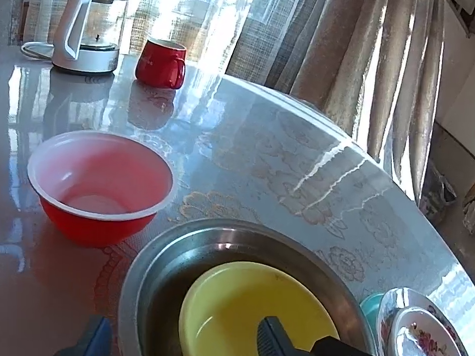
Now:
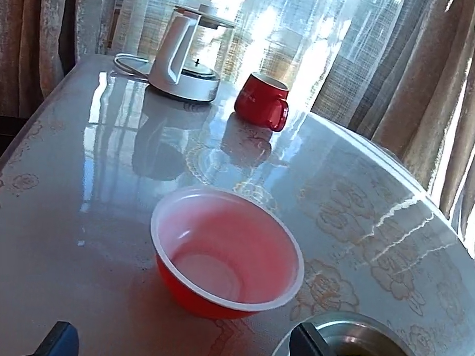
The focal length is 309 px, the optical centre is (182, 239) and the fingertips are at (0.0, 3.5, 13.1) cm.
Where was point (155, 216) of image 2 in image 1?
[32, 160]
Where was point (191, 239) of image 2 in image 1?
[76, 182]
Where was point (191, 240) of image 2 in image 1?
[77, 183]
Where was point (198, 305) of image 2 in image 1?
[78, 226]
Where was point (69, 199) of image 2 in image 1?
out of view
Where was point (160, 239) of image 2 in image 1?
[38, 180]
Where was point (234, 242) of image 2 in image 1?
[117, 177]
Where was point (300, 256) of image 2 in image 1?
[175, 174]
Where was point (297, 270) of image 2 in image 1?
[171, 185]
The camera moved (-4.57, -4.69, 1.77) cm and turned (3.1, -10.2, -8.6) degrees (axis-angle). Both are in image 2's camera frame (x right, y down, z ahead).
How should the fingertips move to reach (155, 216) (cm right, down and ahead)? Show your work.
Match in image 1: (32, 160)
Lens distortion: too large to triangulate
Estimated depth ≈ 20.7 cm
Right of the camera = (x − centre x) × depth ÷ focal length = (155 − 182) × 20.7 ÷ 309 = -1.8 cm
Down from the camera = (y − centre y) × depth ÷ focal length = (216 − 239) × 20.7 ÷ 309 = -1.5 cm
Offset = (right, down, depth) − fingertips = (-1.8, -1.5, 20.7) − (0.0, 3.5, 13.1) = (-1.8, -5.0, 7.6) cm
If I closed now, would that point be between the fingertips? no
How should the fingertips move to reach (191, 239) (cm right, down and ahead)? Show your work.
Match in image 1: (76, 182)
Lens distortion: too large to triangulate
Estimated depth ≈ 25.9 cm
Right of the camera = (x − centre x) × depth ÷ focal length = (191 − 182) × 25.9 ÷ 309 = 0.8 cm
Down from the camera = (y − centre y) × depth ÷ focal length = (239 − 239) × 25.9 ÷ 309 = 0.0 cm
Offset = (right, down, depth) − fingertips = (0.8, 0.0, 25.9) − (0.0, 3.5, 13.1) = (0.8, -3.5, 12.8) cm
If I closed now, would that point be between the fingertips? no
